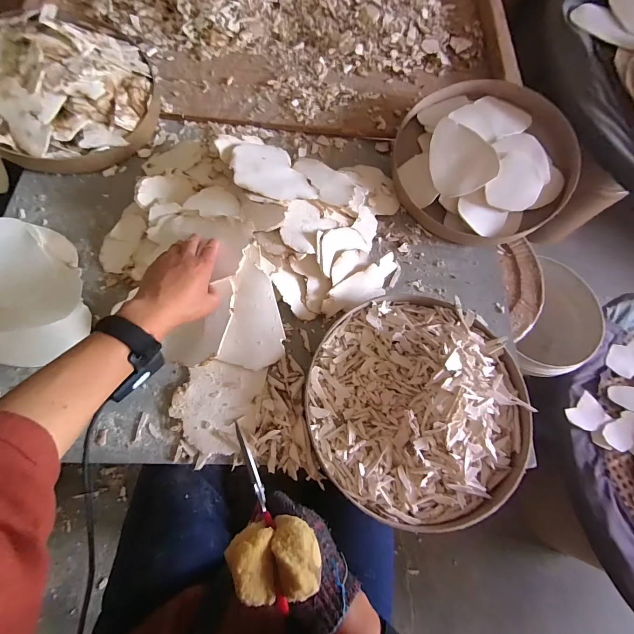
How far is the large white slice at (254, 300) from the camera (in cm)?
46.8
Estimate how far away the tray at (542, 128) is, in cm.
57.3
